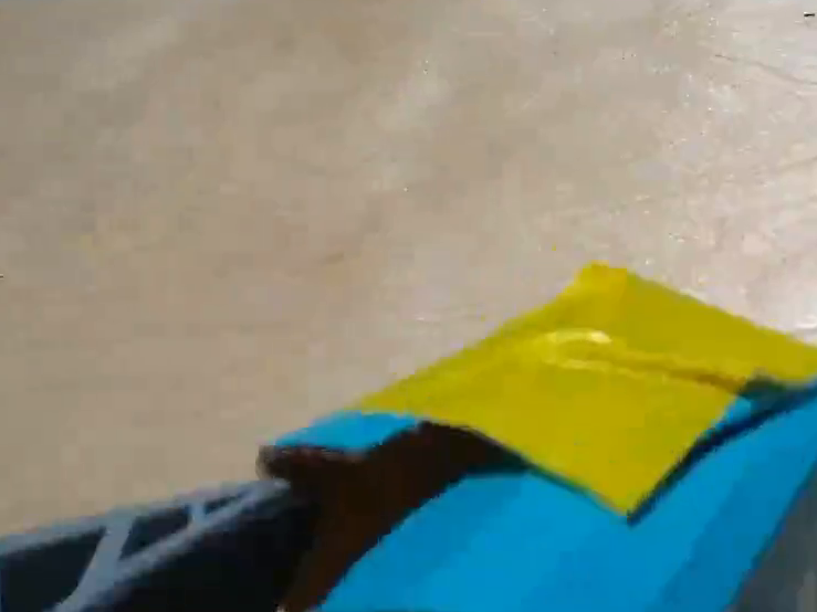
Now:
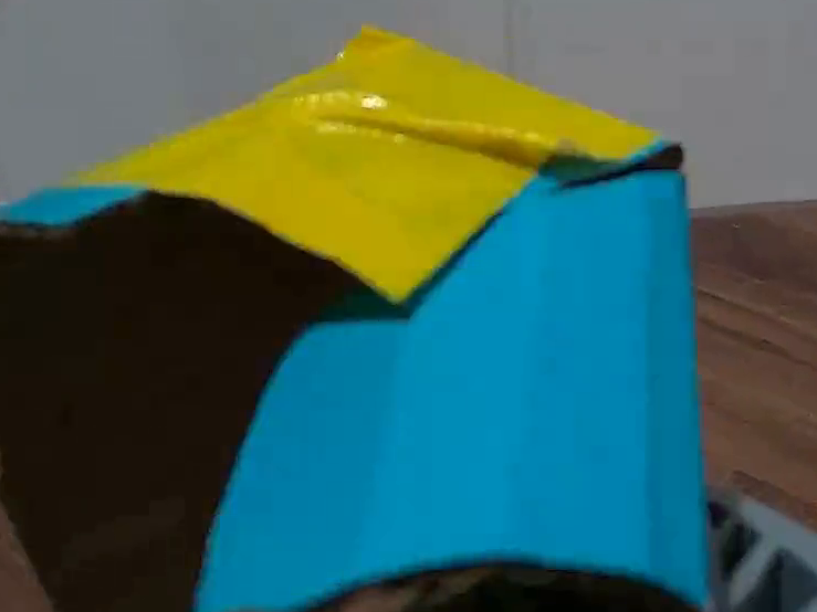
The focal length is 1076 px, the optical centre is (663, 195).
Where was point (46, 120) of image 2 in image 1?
hidden
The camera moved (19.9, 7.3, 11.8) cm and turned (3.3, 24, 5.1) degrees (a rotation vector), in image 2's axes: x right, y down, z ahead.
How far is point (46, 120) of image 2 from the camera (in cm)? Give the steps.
Same point in image 1: hidden, so can't triangulate
Depth: about 150.6 cm
